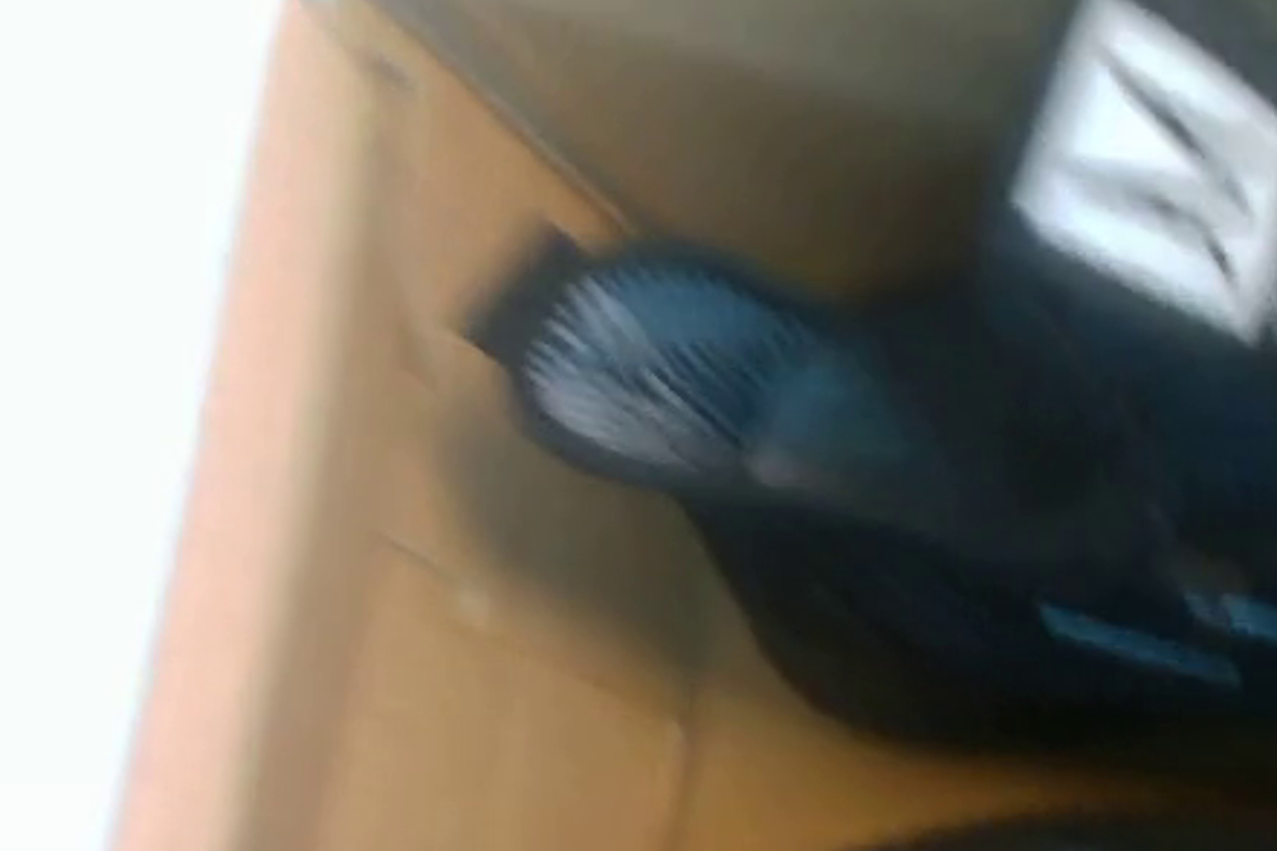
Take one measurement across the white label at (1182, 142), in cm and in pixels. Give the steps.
True span ≈ 2.6 cm
Endpoints: (1119, 278), (1220, 63)
Span in the image = √((1220 − 1119)² + (278 − 63)²) = 238 px
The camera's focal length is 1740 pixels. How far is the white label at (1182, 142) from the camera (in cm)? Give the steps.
Distance from the camera = focal length × true span ÷ span in the image = 1740 × 2.6 ÷ 238 = 19.0 cm
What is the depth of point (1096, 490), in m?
0.236
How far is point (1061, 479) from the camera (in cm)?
23.9
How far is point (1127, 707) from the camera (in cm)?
27.8
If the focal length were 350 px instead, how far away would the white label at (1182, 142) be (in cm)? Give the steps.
Distance from the camera = focal length × true span ÷ span in the image = 350 × 2.6 ÷ 238 = 3.8 cm
